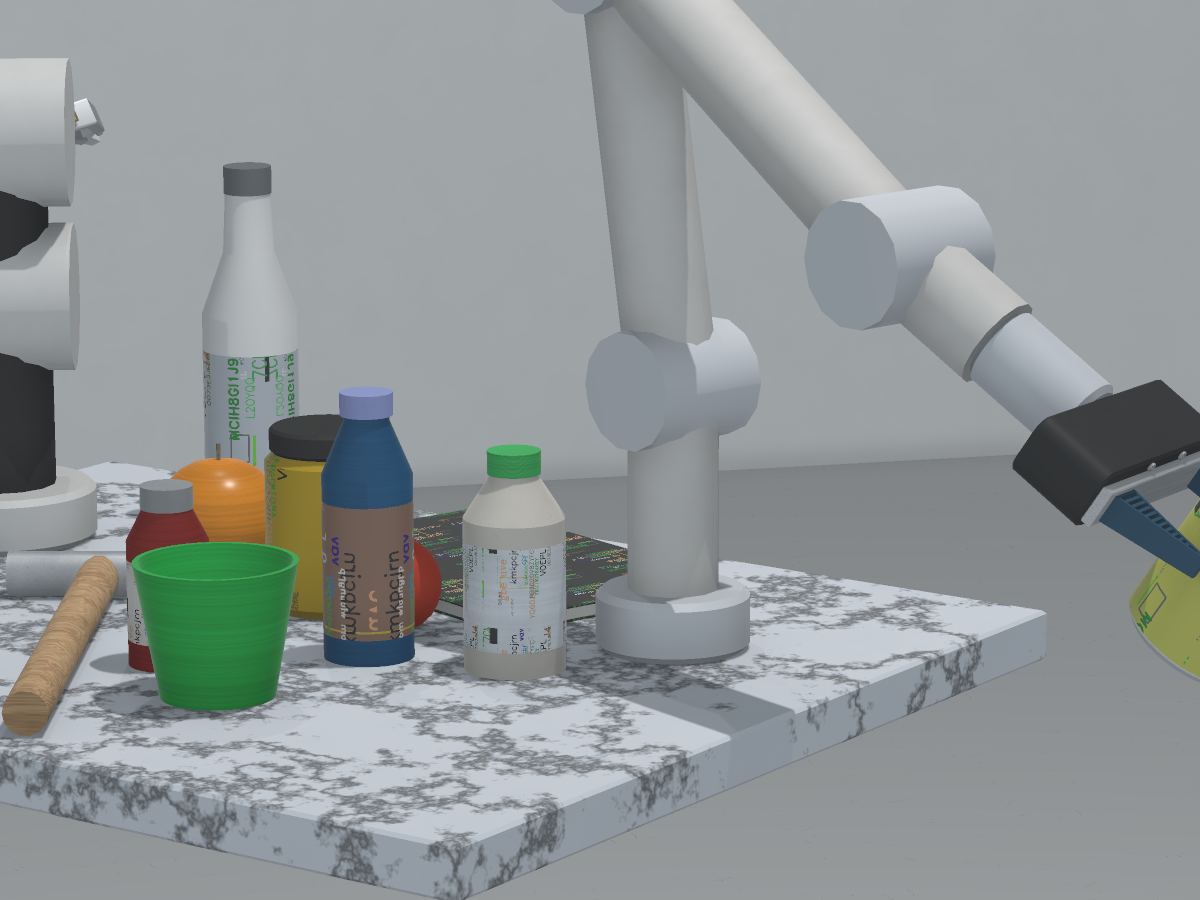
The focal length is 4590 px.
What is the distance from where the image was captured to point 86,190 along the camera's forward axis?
6133mm

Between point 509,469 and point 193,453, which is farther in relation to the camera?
point 193,453

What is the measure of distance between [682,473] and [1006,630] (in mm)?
229

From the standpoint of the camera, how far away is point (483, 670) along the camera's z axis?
8.361 feet

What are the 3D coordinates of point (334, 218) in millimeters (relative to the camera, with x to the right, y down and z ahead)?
(-360, -314, 6221)

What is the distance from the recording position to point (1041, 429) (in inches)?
89.29

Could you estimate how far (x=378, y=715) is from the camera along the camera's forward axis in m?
2.473

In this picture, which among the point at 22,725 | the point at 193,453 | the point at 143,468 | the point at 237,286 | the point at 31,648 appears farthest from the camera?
the point at 193,453

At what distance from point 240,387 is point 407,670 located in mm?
361

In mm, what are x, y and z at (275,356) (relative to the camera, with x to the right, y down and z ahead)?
(-203, -58, 2867)

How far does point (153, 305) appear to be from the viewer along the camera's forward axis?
6186 millimetres

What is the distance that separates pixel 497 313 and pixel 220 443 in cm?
343.0

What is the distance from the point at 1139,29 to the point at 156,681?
13.521 ft

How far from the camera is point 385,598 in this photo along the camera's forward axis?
2.566 meters

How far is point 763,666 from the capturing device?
8.438 feet

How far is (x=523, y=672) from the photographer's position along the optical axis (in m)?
2.543
